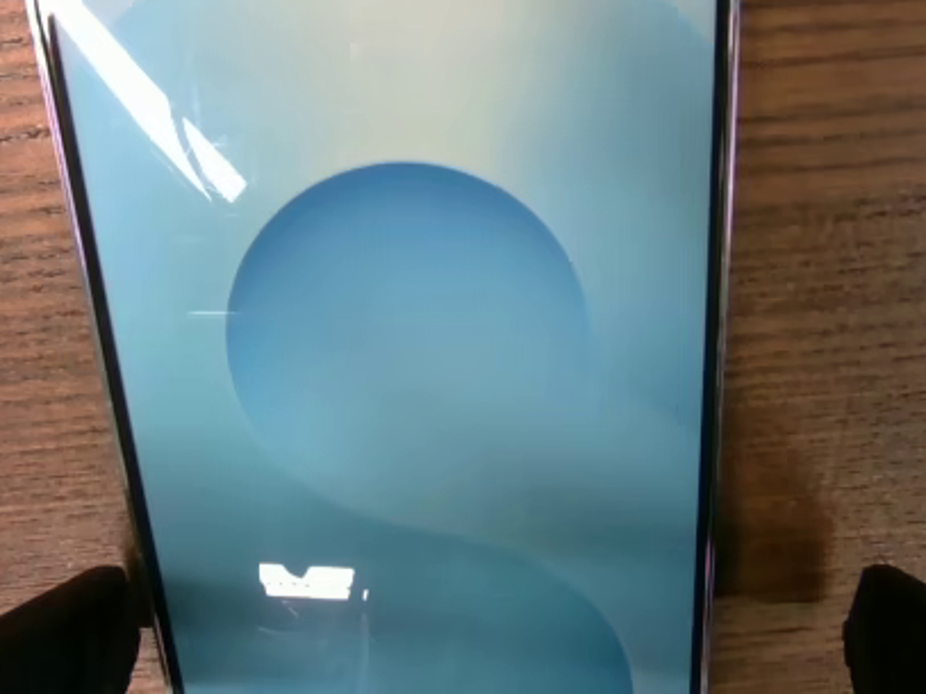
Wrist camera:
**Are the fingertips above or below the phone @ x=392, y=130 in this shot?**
Below.

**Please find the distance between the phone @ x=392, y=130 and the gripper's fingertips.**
6.0 centimeters.

